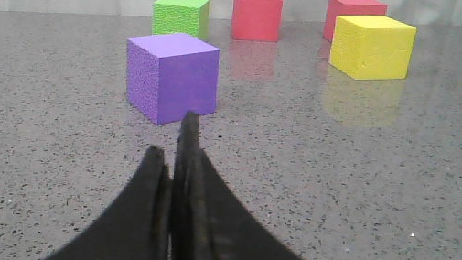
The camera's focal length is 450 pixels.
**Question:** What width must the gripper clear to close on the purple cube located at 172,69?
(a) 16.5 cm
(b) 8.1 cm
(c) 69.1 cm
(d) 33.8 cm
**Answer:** (b)

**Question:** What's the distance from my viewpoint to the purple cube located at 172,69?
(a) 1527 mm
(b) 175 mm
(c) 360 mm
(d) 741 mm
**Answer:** (c)

